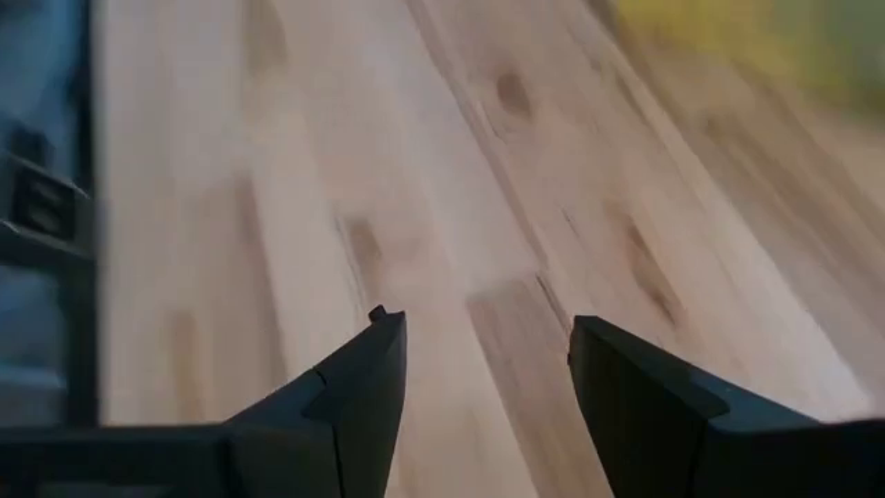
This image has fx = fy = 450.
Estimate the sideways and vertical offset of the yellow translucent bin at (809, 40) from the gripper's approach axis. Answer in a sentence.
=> Move the gripper 18.0 cm right and 7.6 cm up.
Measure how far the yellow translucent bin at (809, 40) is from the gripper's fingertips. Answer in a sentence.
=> The gap is 25.6 cm.
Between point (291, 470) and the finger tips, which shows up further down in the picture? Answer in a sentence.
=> Point (291, 470) is further down in the picture.
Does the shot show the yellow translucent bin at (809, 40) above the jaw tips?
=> Yes.
